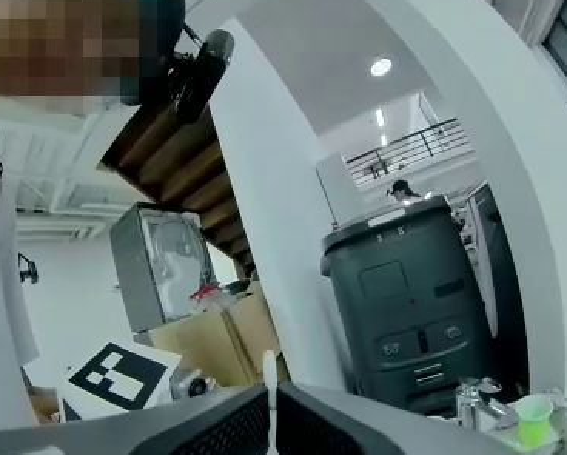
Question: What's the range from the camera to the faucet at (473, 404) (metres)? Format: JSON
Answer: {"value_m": 0.26}

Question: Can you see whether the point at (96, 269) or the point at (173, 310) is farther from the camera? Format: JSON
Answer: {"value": "point at (96, 269)"}

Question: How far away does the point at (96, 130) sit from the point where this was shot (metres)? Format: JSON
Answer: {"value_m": 1.46}

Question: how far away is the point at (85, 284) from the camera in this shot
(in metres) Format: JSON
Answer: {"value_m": 2.47}

